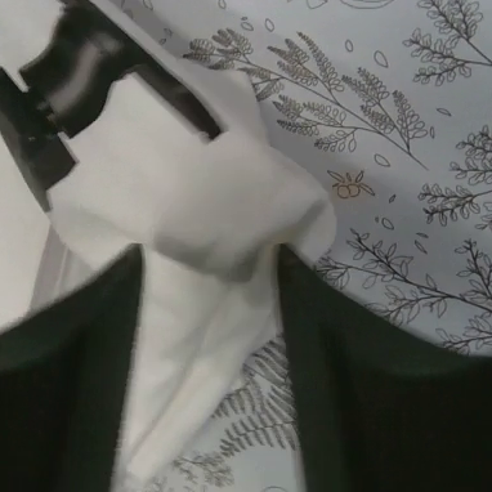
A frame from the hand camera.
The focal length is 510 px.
> How long is a straight line from the fingertips to the cloth at (209,208) in inches? Digits only.
1.1
